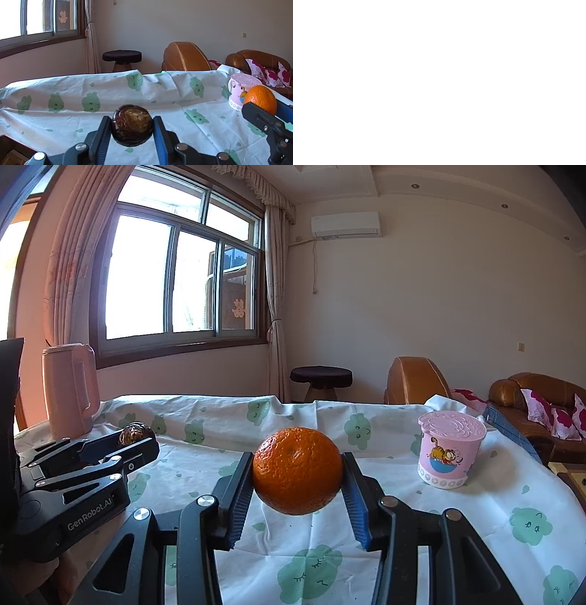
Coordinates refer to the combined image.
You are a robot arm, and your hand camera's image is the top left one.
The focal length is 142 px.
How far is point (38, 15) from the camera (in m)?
1.220
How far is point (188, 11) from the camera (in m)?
2.041
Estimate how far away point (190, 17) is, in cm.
207.0
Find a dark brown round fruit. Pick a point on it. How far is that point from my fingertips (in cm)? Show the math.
Where the fingertips would meet: at (131, 121), depth ≈ 13.1 cm
Dark brown round fruit: at (133, 125), depth ≈ 10.5 cm
Forward = object depth - fingertip depth = 10.5 - 13.1 = -2.6 cm
Right of the fingertips ≈ 0.1 cm
Down from the fingertips ≈ -0.3 cm
Total distance = sqrt(forward^2 + right^2 + down^2) = sqrt((-2.6)^2 + 0.1^2 + (-0.3)^2) = 2.6 cm
